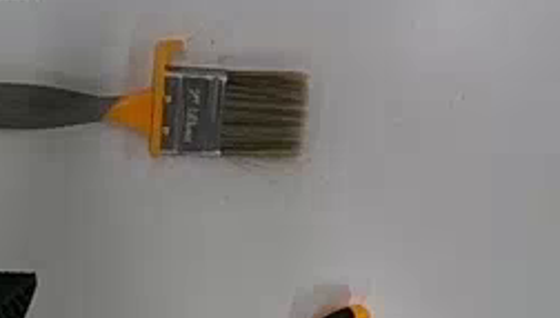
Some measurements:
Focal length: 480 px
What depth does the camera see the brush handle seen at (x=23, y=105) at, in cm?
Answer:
around 22.8 cm
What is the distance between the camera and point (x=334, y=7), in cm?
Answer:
around 28.8 cm
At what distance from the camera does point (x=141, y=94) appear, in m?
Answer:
around 0.251 m
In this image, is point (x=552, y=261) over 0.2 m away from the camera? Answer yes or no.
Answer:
yes
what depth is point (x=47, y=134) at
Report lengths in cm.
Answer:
around 24.8 cm
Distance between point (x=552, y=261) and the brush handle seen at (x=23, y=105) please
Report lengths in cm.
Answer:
around 39.4 cm
